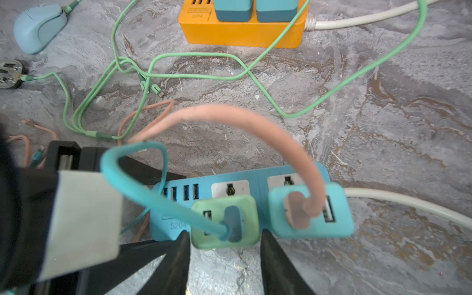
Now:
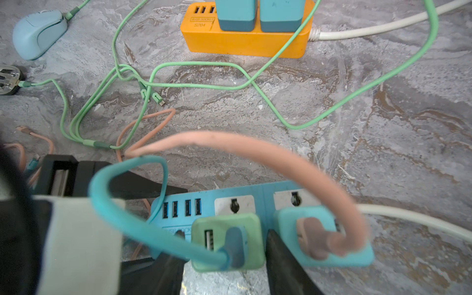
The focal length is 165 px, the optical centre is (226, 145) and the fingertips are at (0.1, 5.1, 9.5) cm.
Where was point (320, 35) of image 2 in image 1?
[316, 24]
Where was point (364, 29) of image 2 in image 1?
[360, 18]
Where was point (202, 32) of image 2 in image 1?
[200, 23]
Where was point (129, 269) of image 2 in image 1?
[132, 247]
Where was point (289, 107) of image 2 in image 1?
[285, 96]
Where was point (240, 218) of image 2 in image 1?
[237, 199]
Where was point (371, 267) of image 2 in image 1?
[360, 246]
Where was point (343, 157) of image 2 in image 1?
[336, 144]
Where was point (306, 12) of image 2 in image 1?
[301, 1]
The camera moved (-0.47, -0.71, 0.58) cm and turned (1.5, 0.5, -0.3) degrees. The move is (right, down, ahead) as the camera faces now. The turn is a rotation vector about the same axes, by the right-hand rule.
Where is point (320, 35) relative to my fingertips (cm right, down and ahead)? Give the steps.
Same point in image 1: (316, 24)
Lens distortion: small
Without the rotation = (316, 24) rotated by (-1.5, -0.5, 0.3) degrees = (313, 32)
Parallax in x = 313 - 320 = -7 px, too small to triangulate
Estimated depth ~ 19.5 cm
Right of the camera ~ 11.2 cm
Down from the camera ~ -12.2 cm
Offset = (right, down, depth) - fingertips = (11.2, -12.2, 19.5) - (0.1, 5.1, 9.5) = (11.1, -17.3, 10.0) cm
Would closing now pinch that exact spot? no
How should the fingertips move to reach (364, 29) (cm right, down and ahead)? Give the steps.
Same point in image 1: (360, 18)
Lens distortion: small
Without the rotation = (360, 18) rotated by (-1.5, -0.5, 0.3) degrees = (356, 26)
Parallax in x = 356 - 364 = -8 px, too small to triangulate
Estimated depth ~ 18.7 cm
Right of the camera ~ 15.7 cm
Down from the camera ~ -12.3 cm
Offset = (right, down, depth) - fingertips = (15.7, -12.3, 18.7) - (0.1, 5.1, 9.5) = (15.6, -17.4, 9.2) cm
Would closing now pinch that exact spot? no
